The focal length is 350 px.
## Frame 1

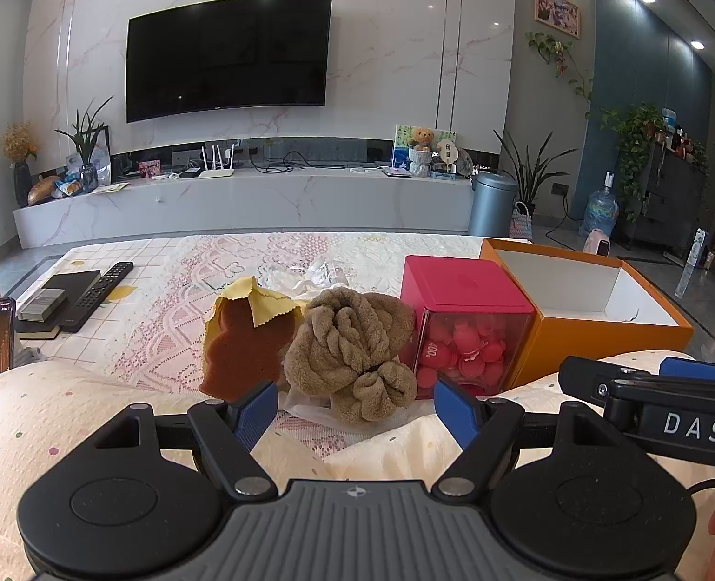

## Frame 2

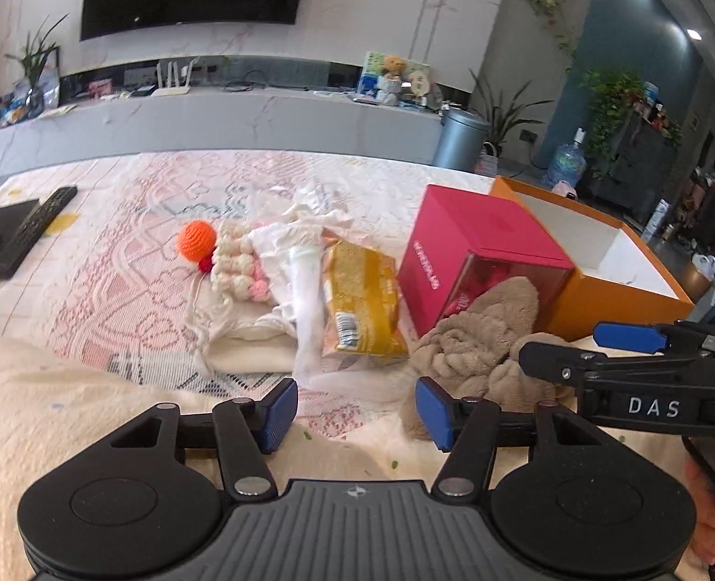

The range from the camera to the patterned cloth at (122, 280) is 30.0 centimetres.
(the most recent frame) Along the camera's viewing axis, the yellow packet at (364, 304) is 28.5 centimetres out.
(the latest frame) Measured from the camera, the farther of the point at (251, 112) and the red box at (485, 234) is the point at (251, 112).
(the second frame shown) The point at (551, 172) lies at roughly 225.8 centimetres from the camera.
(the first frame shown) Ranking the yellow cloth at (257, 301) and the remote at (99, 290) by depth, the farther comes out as the remote.
